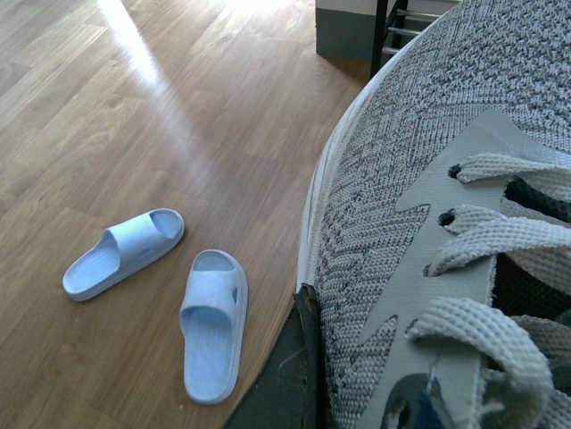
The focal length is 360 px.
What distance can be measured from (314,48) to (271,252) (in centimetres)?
57.5

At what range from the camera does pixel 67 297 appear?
0.587m

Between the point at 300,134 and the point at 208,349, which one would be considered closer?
the point at 208,349

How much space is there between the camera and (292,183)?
668 millimetres

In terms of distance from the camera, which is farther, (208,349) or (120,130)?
(120,130)

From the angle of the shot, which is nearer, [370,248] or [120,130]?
[370,248]

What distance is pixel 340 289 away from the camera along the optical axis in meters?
0.081

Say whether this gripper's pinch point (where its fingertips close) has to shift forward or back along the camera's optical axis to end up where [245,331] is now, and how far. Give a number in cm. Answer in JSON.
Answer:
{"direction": "forward", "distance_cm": 42.3}

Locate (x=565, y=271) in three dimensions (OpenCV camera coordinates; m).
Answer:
(0.051, 0.009, 0.064)

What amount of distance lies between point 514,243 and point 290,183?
610mm

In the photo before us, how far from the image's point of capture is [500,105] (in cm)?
9.1

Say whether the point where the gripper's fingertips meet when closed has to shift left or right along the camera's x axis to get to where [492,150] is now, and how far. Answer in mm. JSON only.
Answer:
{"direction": "right", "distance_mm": 39}

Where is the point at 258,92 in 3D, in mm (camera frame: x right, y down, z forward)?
(-62, -293, 820)

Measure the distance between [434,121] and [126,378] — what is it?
21.95 inches

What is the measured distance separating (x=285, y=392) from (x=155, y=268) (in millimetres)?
583

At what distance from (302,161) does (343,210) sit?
608 mm

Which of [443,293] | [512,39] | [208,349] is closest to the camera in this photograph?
[443,293]

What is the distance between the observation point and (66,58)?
38.22 inches

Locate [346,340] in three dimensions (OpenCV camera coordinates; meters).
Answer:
(0.013, 0.025, 0.073)

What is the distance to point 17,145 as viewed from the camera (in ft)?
2.626

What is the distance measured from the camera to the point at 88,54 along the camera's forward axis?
0.976 m

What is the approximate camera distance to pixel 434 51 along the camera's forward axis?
115 millimetres

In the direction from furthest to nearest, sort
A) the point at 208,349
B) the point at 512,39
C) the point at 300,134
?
the point at 300,134
the point at 208,349
the point at 512,39

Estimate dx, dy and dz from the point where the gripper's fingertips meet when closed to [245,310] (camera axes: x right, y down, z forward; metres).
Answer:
(-0.068, 0.116, 0.436)

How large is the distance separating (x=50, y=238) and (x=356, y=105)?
700mm

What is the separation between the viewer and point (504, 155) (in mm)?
79

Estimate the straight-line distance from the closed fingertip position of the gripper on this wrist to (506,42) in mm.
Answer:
92
